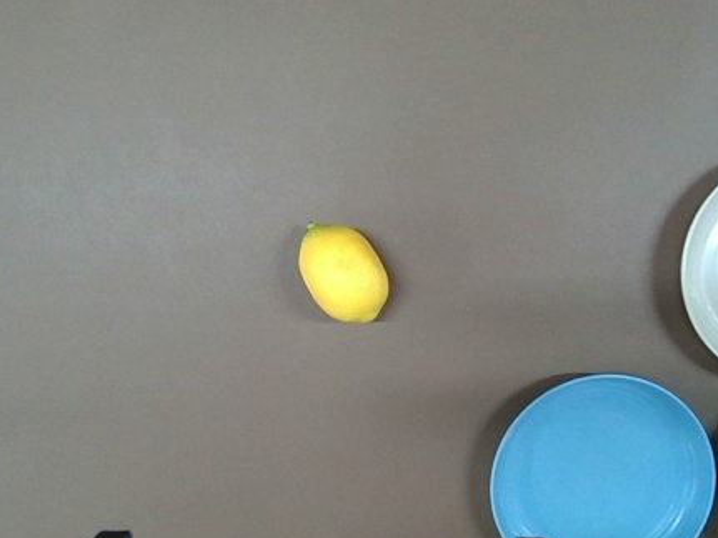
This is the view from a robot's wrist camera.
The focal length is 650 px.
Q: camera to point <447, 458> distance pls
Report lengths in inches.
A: roughly 22.3 inches
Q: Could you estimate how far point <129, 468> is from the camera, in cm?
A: roughly 57.0 centimeters
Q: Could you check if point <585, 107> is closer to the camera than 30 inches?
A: yes
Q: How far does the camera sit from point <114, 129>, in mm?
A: roughly 558 millimeters
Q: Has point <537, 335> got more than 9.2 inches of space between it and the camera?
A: yes
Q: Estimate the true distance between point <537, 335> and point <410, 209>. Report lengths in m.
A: roughly 0.157 meters
